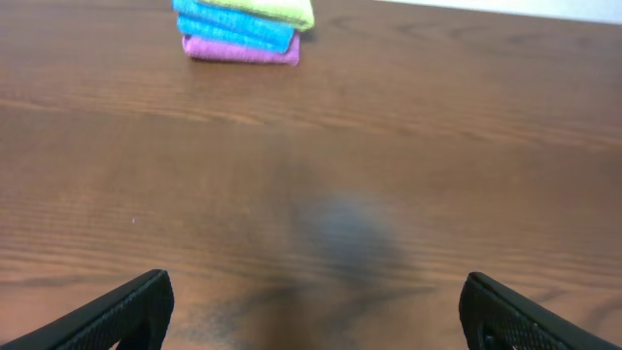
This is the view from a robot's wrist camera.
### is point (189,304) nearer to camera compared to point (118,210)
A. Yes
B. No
A.

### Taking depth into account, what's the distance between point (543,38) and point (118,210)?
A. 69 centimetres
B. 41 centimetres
A.

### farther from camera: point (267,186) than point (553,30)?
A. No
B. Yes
A.

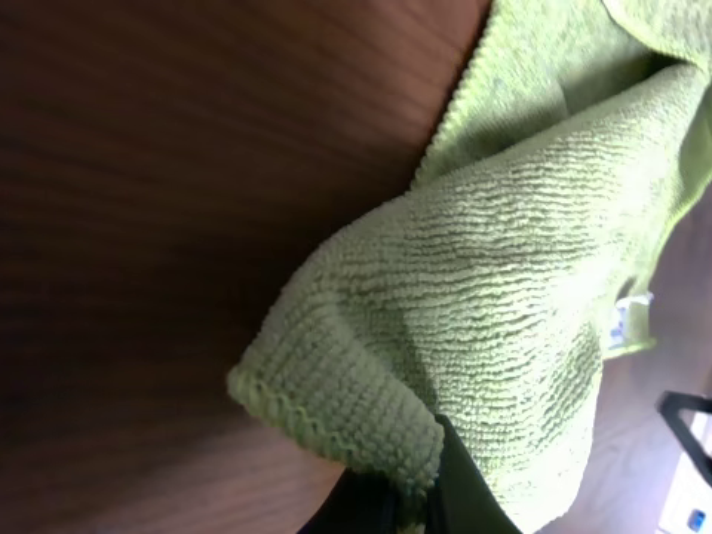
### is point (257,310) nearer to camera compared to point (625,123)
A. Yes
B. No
A.

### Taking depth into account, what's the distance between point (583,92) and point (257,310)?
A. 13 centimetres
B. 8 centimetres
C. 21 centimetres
A.

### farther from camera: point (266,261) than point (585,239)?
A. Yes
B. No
B.

